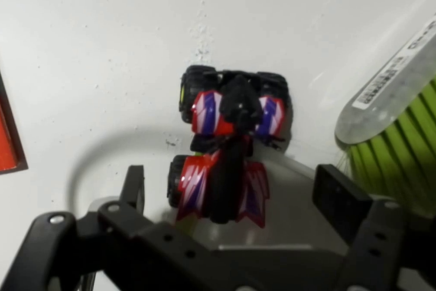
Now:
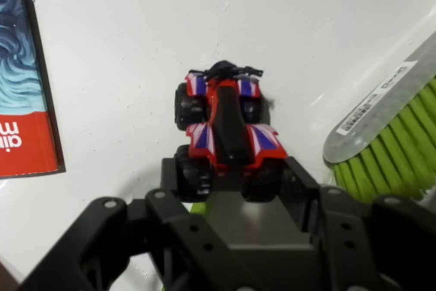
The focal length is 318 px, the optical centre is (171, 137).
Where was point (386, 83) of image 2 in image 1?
[414, 43]
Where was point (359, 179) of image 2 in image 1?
[383, 163]
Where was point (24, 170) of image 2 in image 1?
out of view
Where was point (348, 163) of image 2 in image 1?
[369, 144]
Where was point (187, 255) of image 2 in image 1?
on the gripper
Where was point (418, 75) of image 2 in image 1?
out of view
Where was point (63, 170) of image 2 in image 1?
[24, 166]
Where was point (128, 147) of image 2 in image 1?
[101, 135]
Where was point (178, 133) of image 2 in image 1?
[160, 116]
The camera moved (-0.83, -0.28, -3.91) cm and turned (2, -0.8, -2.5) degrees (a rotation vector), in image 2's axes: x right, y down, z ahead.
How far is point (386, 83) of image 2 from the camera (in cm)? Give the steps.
Match in image 1: (414, 43)
Lens distortion: small
Without the rotation = (414, 43) rotated by (-2, 0.8, 2.5) degrees = (422, 65)
Parallax in x = 422 - 386 = 36 px
Pixels from centre = 422 - 171 = 251 px
Depth = (focal length * move right - pixels from centre * move ahead) / parallax = (318 * (-0.83) - 251 * (-3.91)) / 36 = (-263.94 - (-981.41)) / 36 = 717.47 / 36 = 19.9 cm
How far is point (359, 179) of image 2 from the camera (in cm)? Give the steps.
Match in image 1: (383, 163)
Lens distortion: small
Without the rotation = (383, 163) rotated by (-2, 0.8, 2.5) degrees = (389, 184)
Parallax in x = 389 - 359 = 30 px
Pixels from centre = 389 - 171 = 218 px
Depth = (focal length * move right - pixels from centre * move ahead) / parallax = (318 * (-0.83) - 218 * (-3.91)) / 30 = (-263.94 - (-852.38)) / 30 = 588.44 / 30 = 19.6 cm
